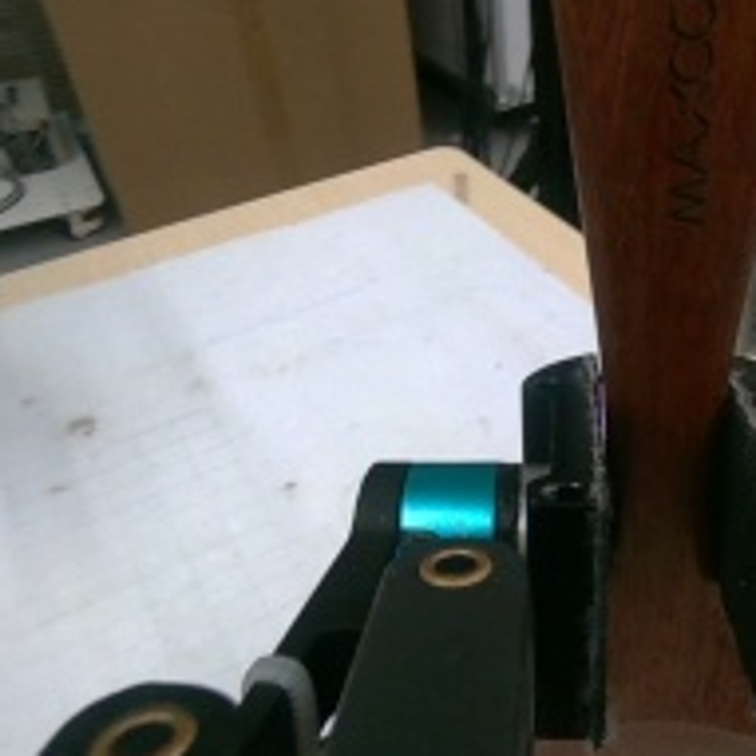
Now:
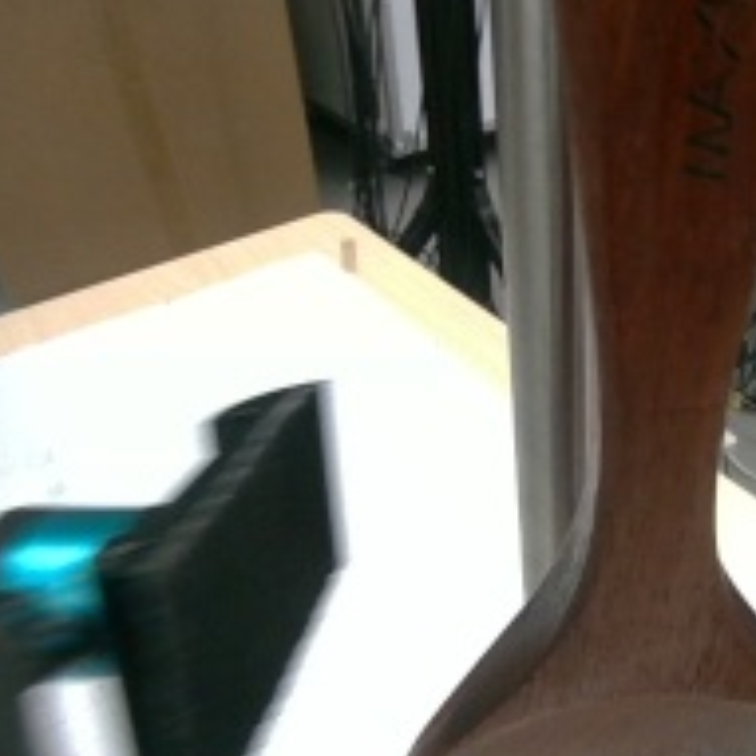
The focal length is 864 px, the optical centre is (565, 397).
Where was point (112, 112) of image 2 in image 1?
[233, 61]
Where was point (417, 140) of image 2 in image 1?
[523, 94]
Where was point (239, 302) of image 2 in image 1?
[359, 226]
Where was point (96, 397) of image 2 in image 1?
[230, 306]
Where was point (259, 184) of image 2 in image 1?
[367, 134]
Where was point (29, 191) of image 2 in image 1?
[155, 136]
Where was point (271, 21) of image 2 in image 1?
out of view
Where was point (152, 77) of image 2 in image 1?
[271, 26]
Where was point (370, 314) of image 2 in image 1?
[481, 240]
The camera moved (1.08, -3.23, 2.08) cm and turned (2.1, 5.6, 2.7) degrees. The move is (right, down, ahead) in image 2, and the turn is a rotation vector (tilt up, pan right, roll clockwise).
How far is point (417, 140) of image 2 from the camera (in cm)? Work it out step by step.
Match in image 1: (523, 94)
Lens distortion: small
Corrected for the turn = (523, 94) rotated by (-2.1, -5.6, -2.7) degrees = (425, 131)
Shift in y = 131 − 140 = -9 px, too small to triangulate
Estimated depth ≈ 213.2 cm
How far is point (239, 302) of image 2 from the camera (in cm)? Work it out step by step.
Match in image 1: (359, 226)
Lens distortion: small
Corrected for the turn = (359, 226) rotated by (-2.1, -5.6, -2.7) degrees = (262, 266)
Shift in y = 266 − 302 = -36 px
Pixels from centre = 266 − 397 = -131 px
Depth = (focal length × move down − pixels from centre × move ahead) / shift = (864 × (-3.23) − (-131) × 2.08) / (-36) = (-2790.72 − (-272.48)) / (-36) = -2518.24 / (-36) = 70.0 cm
